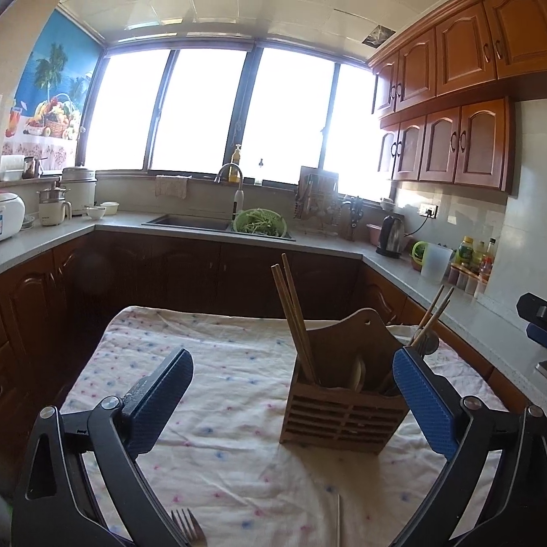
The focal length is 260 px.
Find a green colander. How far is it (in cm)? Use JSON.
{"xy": [261, 223], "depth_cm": 146.2}
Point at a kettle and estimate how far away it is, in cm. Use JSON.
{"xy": [391, 236], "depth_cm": 136.9}
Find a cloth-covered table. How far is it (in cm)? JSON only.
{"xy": [227, 463], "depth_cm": 24.4}
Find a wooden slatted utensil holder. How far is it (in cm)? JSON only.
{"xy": [345, 410], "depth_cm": 26.1}
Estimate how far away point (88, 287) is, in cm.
106.7
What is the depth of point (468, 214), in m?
1.178
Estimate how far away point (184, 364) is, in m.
0.100
